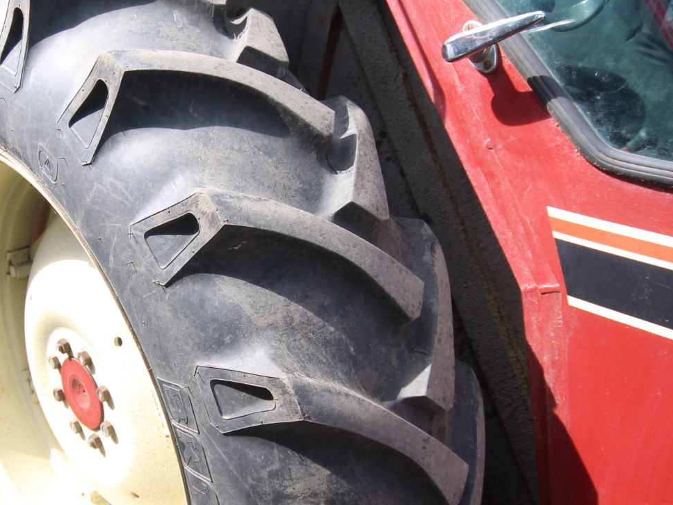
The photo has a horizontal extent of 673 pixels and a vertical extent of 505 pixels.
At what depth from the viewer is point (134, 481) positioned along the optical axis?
139 centimetres

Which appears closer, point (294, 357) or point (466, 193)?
point (294, 357)

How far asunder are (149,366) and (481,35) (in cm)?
60

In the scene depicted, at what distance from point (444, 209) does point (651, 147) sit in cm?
38

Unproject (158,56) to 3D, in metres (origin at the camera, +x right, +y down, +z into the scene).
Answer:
(-0.24, -0.26, 0.97)

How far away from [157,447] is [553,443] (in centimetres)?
70

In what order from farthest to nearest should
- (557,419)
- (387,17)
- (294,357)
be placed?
(387,17)
(557,419)
(294,357)

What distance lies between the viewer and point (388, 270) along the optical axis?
94cm

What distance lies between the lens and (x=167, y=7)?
109 cm

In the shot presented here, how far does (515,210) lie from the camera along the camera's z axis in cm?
102

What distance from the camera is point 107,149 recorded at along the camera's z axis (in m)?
0.99

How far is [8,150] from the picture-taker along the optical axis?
1.14 metres

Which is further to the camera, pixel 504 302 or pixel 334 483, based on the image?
pixel 504 302

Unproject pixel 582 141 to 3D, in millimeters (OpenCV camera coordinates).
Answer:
(289, -130, 955)

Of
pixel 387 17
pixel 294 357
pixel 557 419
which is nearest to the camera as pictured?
pixel 294 357

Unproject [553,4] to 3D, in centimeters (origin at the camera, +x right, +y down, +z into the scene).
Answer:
(27, -31, 103)

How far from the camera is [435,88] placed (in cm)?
110

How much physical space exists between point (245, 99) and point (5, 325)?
113cm

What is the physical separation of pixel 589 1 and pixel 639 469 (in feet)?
1.96

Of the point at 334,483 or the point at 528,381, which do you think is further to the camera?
the point at 528,381

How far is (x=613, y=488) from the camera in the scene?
1.03 meters

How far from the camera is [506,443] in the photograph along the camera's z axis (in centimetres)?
128

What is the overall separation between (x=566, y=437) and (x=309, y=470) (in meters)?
0.38
